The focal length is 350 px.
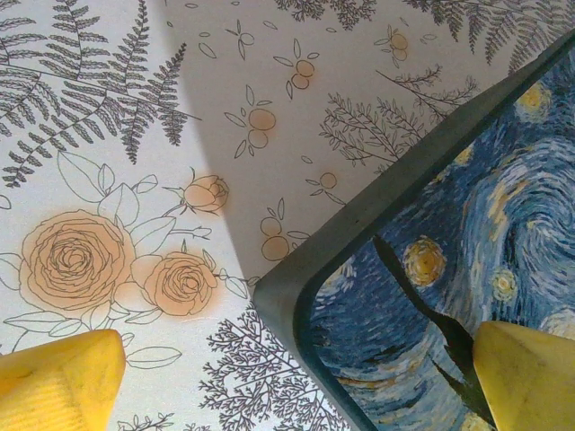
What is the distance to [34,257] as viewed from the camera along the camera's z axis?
0.437 ft

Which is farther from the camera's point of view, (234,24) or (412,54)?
(412,54)

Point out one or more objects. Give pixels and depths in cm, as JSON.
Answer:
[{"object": "starry-night tin lid", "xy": [466, 233], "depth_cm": 9.8}]

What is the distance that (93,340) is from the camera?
8.3cm

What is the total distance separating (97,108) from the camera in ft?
0.484

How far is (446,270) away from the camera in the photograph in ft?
0.312

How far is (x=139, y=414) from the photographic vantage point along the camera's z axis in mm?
135

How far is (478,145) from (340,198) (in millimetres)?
76

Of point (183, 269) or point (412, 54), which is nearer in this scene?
point (183, 269)

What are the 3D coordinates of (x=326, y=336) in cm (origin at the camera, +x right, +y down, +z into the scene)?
(0.9, 2.9, 8.4)

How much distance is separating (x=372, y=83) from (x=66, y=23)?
0.479 feet

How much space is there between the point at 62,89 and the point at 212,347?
125 mm

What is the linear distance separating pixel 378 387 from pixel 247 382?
7.9cm

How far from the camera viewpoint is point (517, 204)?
0.105 m

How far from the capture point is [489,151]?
0.104m

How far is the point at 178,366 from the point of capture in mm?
141

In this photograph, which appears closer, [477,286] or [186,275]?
[477,286]

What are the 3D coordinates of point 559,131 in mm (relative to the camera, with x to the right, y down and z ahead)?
(88, -28, 114)
